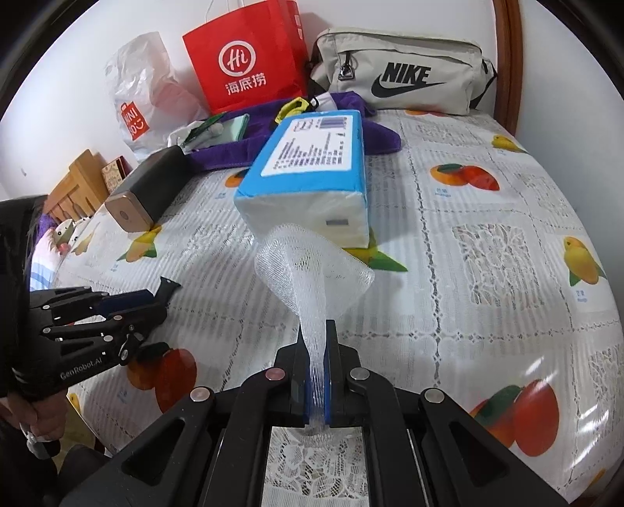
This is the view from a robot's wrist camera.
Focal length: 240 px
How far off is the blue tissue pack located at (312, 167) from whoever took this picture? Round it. 0.15 m
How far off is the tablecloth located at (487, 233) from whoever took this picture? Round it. 0.16 m
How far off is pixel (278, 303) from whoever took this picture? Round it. 0.16 m
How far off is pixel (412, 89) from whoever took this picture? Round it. 0.32 m
